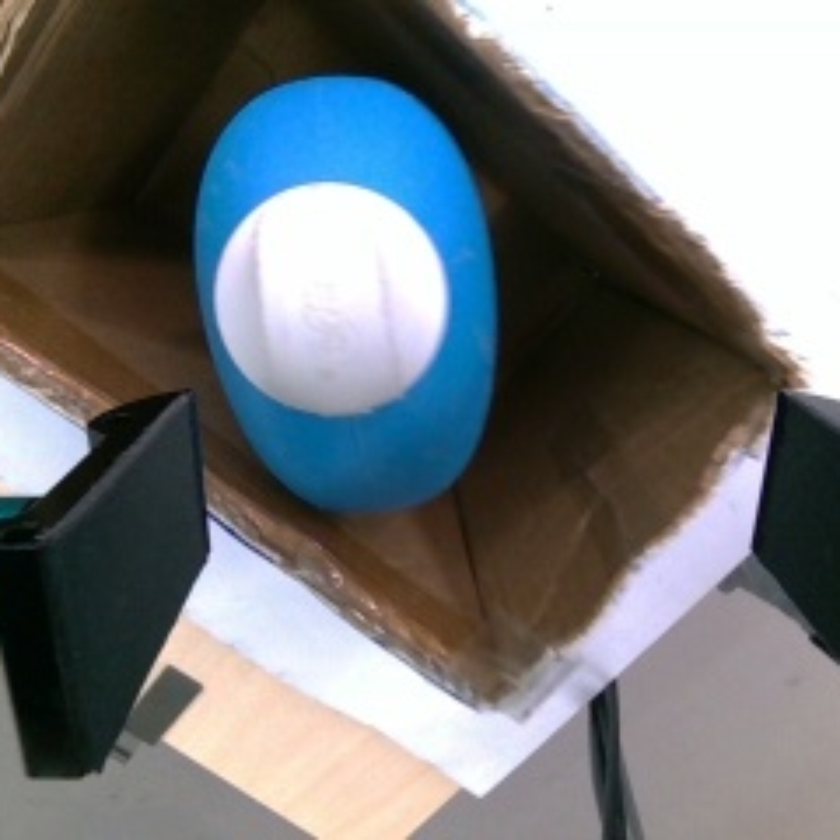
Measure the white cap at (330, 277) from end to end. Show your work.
True span ≈ 3.2 cm
Opposite edges: (330, 183), (330, 414)
Span in pixels = 414 - 183 = 231 px
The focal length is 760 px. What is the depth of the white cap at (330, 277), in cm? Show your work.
Distance = focal length × true span / span in pixels = 760 × 3.2 / 231 = 10.5 cm
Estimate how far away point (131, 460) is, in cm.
8.2
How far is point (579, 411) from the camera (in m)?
0.219
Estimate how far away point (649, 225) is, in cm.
13.8
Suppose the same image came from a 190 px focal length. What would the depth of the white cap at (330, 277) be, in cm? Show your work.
Distance = focal length × true span / span in pixels = 190 × 3.2 / 231 = 2.6 cm
